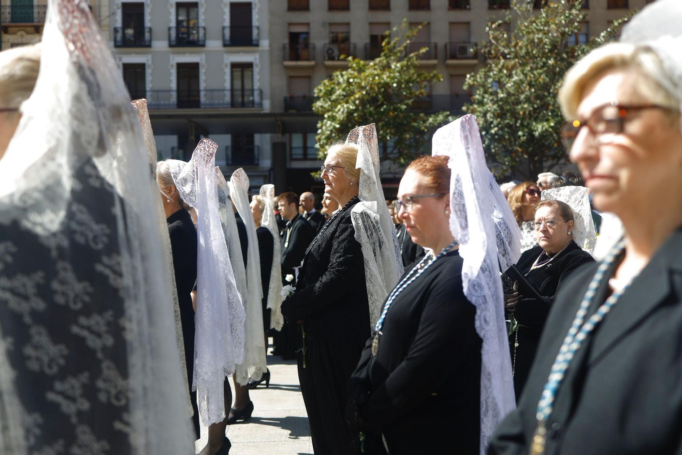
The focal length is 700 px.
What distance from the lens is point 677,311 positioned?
139 cm

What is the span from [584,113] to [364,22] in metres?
33.2

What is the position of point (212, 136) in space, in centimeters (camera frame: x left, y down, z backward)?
(637, -454, -3469)

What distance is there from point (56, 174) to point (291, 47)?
109ft

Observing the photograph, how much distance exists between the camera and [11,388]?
5.82ft

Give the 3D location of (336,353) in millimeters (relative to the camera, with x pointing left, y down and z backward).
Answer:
(27, 731, -4051)

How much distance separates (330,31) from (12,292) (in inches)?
1311

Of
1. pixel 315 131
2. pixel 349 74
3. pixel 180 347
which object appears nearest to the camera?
pixel 180 347

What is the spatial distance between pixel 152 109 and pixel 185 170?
29.0 metres

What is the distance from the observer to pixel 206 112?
33.7 meters

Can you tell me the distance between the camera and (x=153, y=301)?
2006 millimetres

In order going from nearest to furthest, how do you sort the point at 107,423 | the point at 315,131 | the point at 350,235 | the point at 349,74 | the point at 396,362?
the point at 107,423
the point at 396,362
the point at 350,235
the point at 349,74
the point at 315,131

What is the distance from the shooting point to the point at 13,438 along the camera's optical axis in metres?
1.75

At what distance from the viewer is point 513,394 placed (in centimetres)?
290

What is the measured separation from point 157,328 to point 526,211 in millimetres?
4271

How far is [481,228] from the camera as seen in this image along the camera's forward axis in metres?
2.82

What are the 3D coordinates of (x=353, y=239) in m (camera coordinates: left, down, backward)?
(-0.07, 0.07, -4.16)

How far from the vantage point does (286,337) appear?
909cm

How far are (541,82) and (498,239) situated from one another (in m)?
16.5

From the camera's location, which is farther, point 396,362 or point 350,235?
point 350,235

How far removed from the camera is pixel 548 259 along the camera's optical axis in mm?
4605

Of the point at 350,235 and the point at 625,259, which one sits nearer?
the point at 625,259

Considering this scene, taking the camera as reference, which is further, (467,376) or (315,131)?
(315,131)
